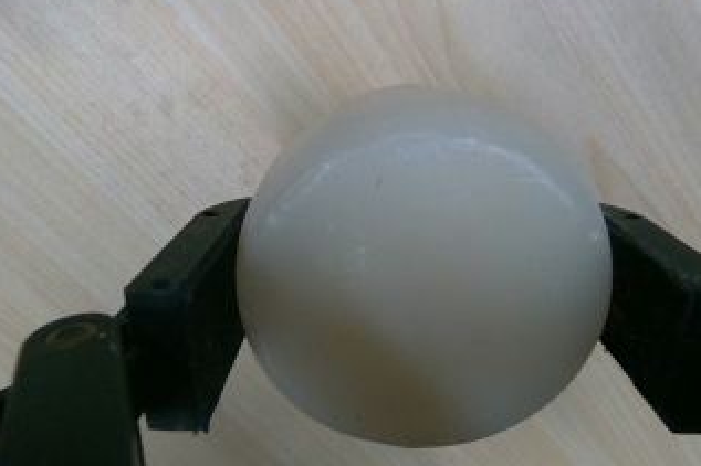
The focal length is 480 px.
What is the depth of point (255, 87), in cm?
13.7
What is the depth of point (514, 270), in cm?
7.6
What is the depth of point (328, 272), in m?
0.08
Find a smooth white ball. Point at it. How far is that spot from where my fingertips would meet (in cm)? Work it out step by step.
Where the fingertips would meet: pixel (410, 228), depth ~ 11.2 cm
Smooth white ball: pixel (423, 257), depth ~ 7.5 cm
Ahead = object depth - fingertip depth = 7.5 - 11.2 = -3.7 cm
Right of the fingertips ~ -0.1 cm
Down from the fingertips ~ 0.2 cm
Distance = sqrt(ahead**2 + right**2 + down**2) = sqrt((-3.7)**2 + (-0.1)**2 + 0.2**2) = 3.7 cm
